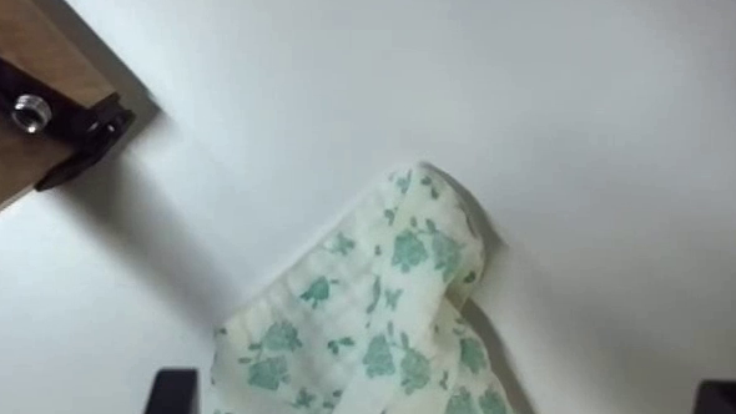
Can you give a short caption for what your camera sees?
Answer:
Floral cloth on a pale surface
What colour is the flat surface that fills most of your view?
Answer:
White or pale grey
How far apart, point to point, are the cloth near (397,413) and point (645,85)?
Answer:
140 mm
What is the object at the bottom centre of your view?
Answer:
It is a piece of patterned fabric.
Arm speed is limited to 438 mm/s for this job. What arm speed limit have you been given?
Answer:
438 mm/s
